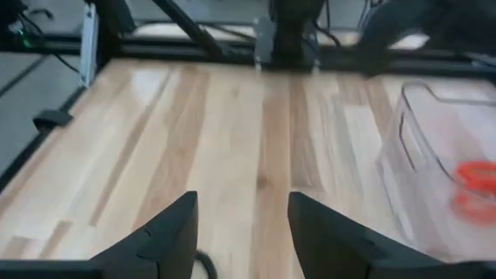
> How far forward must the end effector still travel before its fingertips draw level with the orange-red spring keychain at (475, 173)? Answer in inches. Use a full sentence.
Moving straight along its axis, the tool tip reaches the level of the orange-red spring keychain at (475, 173) after 8.9 in.
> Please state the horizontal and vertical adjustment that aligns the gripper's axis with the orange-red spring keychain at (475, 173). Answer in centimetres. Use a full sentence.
Aligning the claw with the orange-red spring keychain at (475, 173) in gripper coordinates takes 31.3 cm right and 9.2 cm down.
